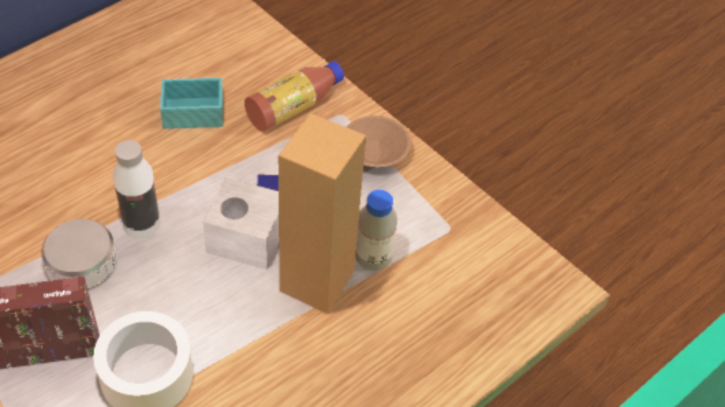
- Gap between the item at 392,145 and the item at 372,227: 4 inches
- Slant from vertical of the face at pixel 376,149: 90°
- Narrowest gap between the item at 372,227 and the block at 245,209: 4 inches
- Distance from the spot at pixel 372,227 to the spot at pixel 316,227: 4 inches
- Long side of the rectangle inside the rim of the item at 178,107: 3 inches
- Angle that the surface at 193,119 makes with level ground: 90°
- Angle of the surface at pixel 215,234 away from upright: 0°
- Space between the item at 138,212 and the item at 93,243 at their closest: 1 inch
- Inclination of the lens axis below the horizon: 51°
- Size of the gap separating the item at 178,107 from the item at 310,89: 1 inch
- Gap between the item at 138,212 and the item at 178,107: 5 inches
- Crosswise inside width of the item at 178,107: 2 inches
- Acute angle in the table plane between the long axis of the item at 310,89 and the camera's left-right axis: 39°
